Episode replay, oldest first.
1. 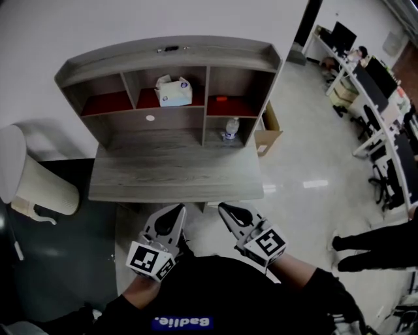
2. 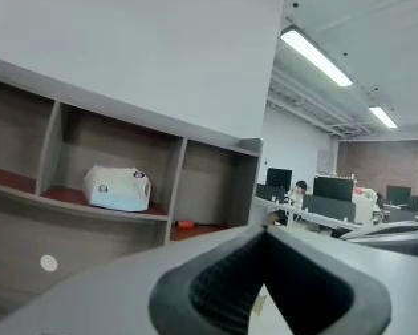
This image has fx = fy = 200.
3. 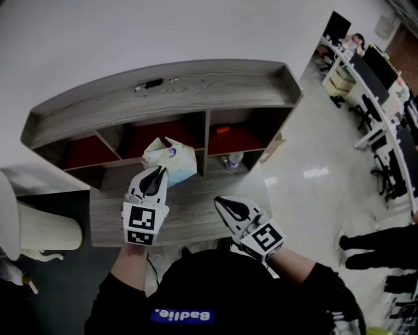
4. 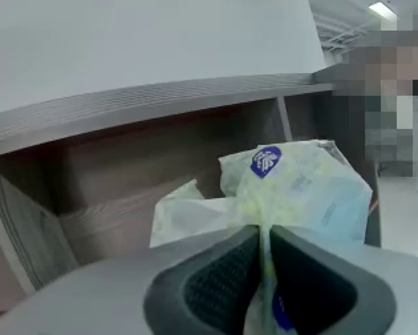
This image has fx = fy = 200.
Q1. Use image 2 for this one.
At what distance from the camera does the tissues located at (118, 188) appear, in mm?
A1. 477 millimeters

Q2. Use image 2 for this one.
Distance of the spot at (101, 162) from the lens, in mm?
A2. 560 millimeters

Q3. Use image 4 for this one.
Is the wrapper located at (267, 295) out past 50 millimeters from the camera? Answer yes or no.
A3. yes

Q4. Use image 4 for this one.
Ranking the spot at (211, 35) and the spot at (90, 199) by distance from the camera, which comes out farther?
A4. the spot at (211, 35)

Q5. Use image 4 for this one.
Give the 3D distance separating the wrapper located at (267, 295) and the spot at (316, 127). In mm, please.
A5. 438 millimeters

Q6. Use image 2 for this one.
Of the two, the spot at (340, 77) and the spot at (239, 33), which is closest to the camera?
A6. the spot at (239, 33)

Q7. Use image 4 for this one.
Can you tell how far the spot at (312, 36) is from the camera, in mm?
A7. 424 millimeters

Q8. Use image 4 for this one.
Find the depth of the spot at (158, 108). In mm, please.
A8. 177 millimeters

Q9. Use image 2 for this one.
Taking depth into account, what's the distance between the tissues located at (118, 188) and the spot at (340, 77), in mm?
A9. 2477 millimeters

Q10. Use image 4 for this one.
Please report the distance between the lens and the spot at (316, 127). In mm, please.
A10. 437 millimeters

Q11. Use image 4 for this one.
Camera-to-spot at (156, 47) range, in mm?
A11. 290 millimeters

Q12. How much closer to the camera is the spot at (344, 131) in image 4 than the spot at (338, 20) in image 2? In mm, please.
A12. 1123 millimeters

